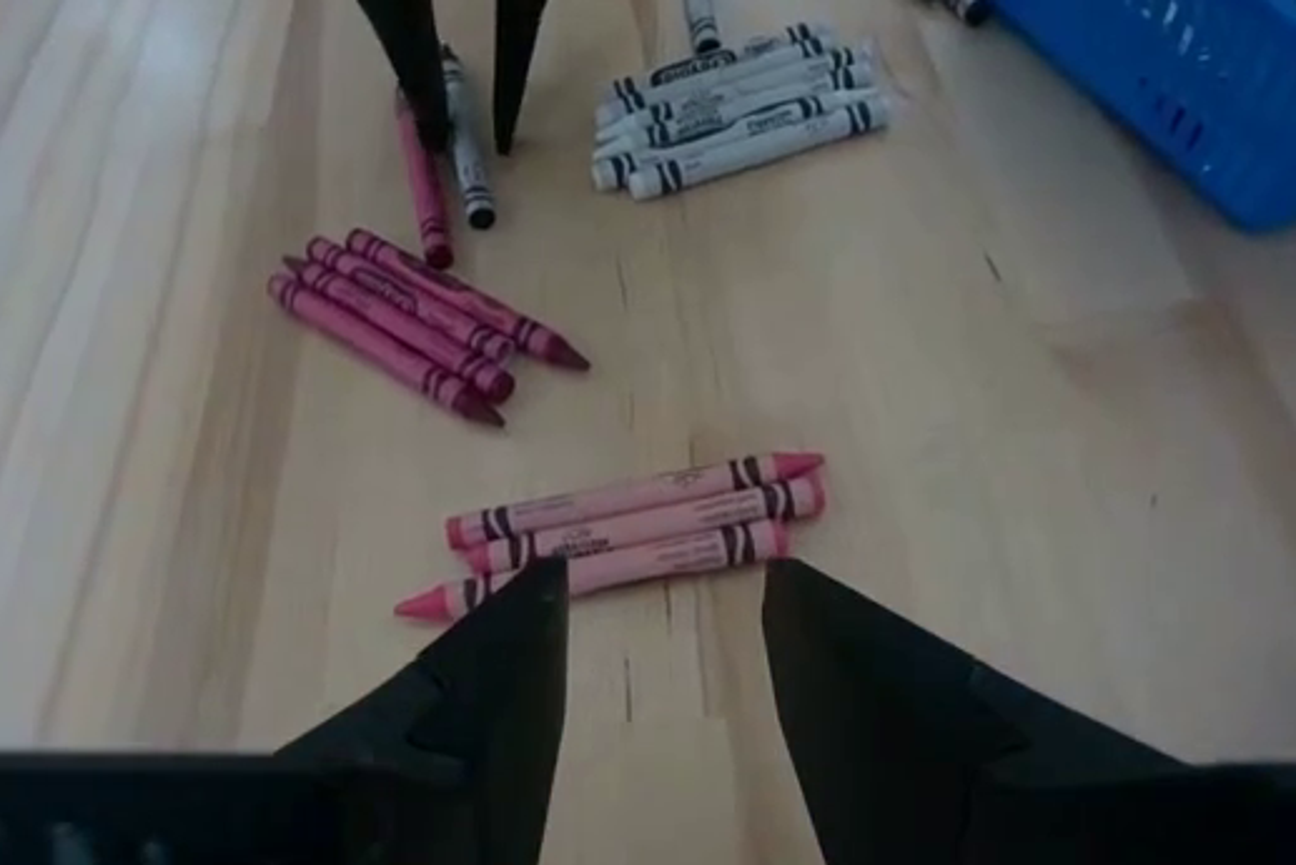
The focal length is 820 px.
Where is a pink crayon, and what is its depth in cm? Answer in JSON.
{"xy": [520, 517], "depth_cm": 19.5}
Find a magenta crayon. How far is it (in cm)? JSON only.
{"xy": [480, 304], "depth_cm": 22.9}
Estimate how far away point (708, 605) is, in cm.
18.6
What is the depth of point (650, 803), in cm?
16.7
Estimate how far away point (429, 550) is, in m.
0.202
